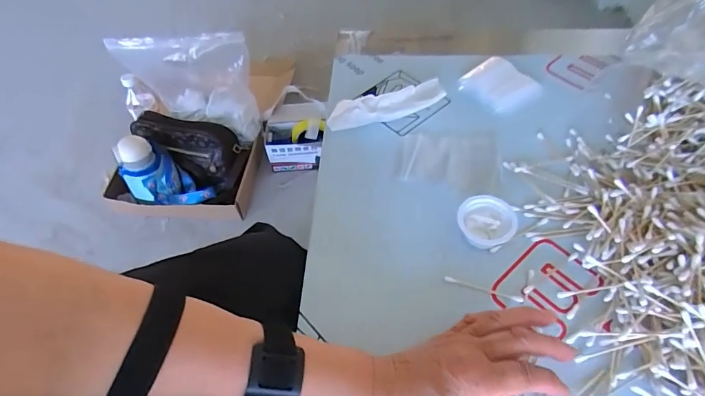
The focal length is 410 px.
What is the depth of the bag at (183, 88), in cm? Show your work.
Endpoints: (109, 52), (248, 52)
Actual size ≈ 32.6 cm
Size in pixels = 248 − 109 = 139 px
Distance = focal length × actual size / size in pixels = 410 × 32.6 / 139 = 96.2 cm
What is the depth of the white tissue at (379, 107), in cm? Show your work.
Endpoints: (326, 122), (446, 93)
Actual size ≈ 15.2 cm
Size in pixels = √((446 − 326)² + (122 − 93)²) = 123 px
Distance = focal length × actual size / size in pixels = 410 × 15.2 / 123 = 50.7 cm
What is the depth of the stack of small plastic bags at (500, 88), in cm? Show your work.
Endpoints: (458, 80), (542, 91)
Actual size ≈ 11.1 cm
Size in pixels = √((542 − 458)² + (91 − 80)²) = 85 px
Distance = focal length × actual size / size in pixels = 410 × 11.1 / 85 = 53.5 cm
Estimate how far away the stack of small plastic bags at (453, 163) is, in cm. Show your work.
Endpoints: (395, 164), (500, 164)
Actual size ≈ 12.1 cm
Size in pixels = 500 − 395 = 105 px
Distance = focal length × actual size / size in pixels = 410 × 12.1 / 105 = 47.2 cm
